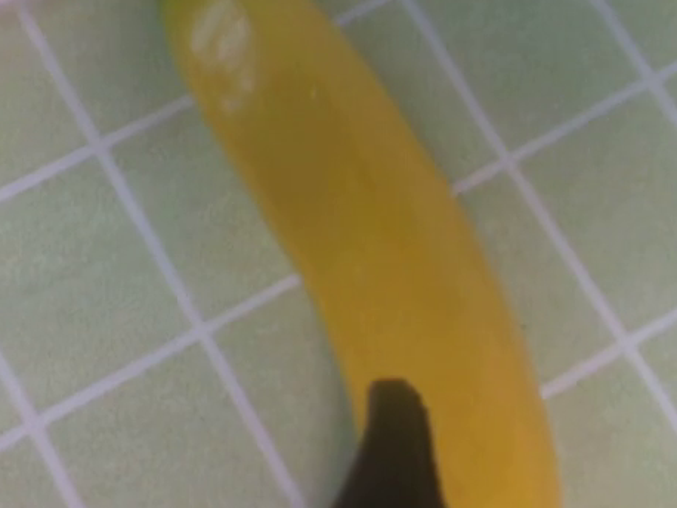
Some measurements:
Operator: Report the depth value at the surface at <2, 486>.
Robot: ~186 mm
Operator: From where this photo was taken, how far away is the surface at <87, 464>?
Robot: ~189 mm
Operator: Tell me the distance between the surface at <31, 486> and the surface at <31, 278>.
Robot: ~45 mm
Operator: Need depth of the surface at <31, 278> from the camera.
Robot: ~197 mm
